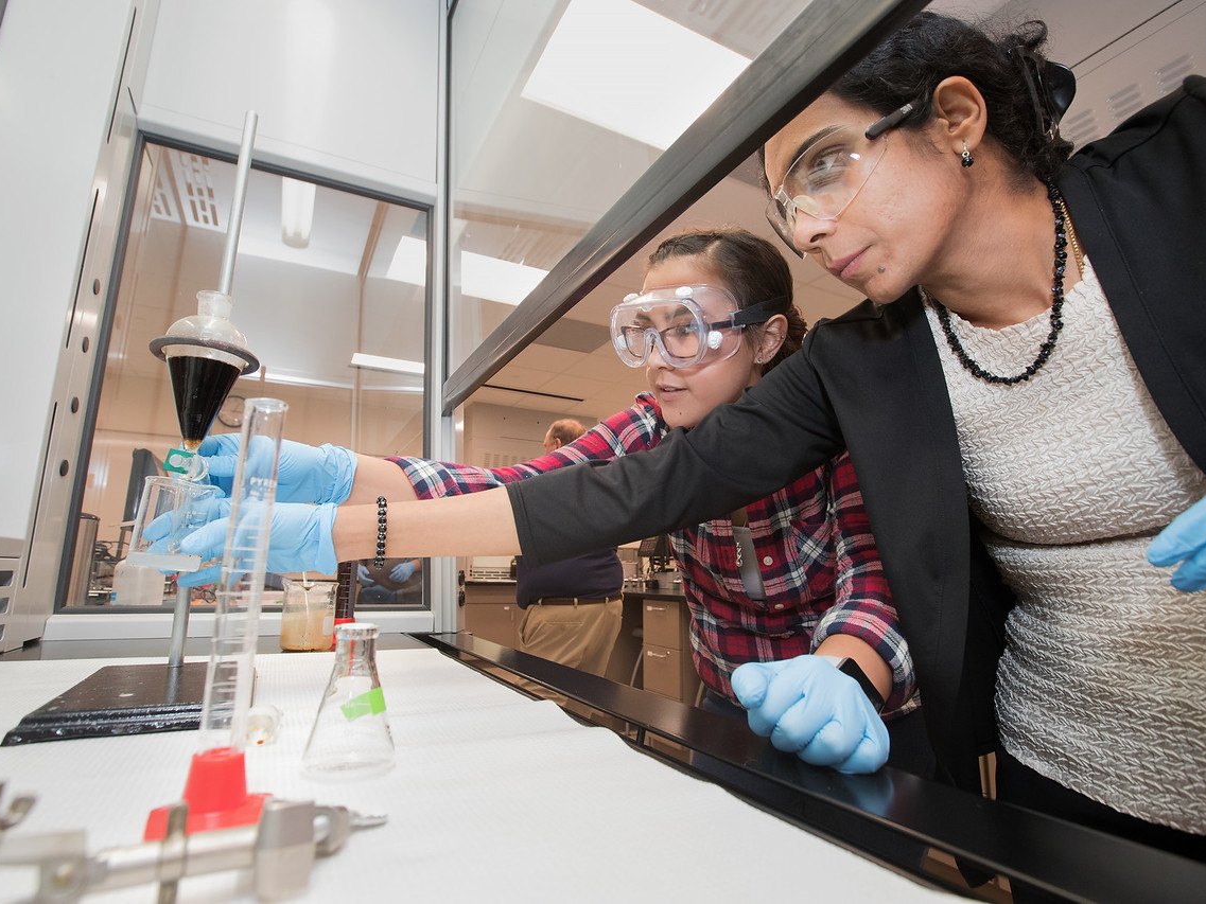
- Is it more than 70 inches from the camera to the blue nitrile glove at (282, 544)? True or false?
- false
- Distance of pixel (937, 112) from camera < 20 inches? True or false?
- false
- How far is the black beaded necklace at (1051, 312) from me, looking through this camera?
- About 27.9 inches from the camera.
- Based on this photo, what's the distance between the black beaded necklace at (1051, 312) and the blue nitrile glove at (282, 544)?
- My estimate is 31.0 inches.
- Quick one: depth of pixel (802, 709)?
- Around 23.8 inches.
